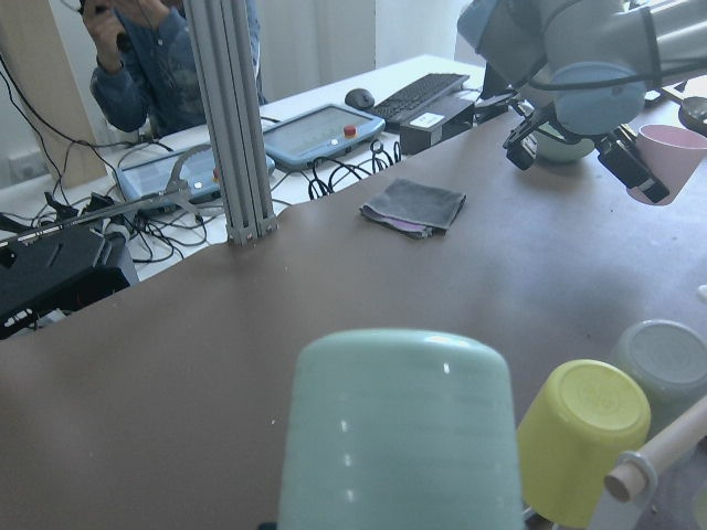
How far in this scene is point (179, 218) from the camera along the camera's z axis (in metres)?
1.003

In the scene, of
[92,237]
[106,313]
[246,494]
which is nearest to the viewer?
[246,494]

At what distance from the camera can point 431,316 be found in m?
0.648

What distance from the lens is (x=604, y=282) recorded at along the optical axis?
2.273ft

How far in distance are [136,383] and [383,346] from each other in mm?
489

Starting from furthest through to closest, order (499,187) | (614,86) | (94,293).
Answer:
(499,187)
(94,293)
(614,86)

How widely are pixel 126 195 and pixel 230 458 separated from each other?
766 millimetres

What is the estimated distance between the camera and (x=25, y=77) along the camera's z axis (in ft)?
3.226

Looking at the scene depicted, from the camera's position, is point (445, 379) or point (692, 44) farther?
point (692, 44)

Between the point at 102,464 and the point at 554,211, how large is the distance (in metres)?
0.761

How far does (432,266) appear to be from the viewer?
75.1cm

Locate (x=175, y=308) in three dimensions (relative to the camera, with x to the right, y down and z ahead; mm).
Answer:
(-241, 55, 691)

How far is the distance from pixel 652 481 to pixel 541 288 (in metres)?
0.464

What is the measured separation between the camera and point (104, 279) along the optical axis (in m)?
0.738

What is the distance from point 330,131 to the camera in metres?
1.404

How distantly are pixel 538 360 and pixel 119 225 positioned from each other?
0.756 metres

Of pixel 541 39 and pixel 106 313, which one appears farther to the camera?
pixel 106 313

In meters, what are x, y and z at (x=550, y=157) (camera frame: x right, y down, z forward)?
(0.410, -0.231, 1.073)

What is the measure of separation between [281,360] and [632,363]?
1.196ft

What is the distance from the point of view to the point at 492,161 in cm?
110.5

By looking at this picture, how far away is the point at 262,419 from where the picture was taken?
517mm

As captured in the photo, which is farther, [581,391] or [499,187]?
[499,187]

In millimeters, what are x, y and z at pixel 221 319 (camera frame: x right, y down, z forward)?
(-172, 67, 665)
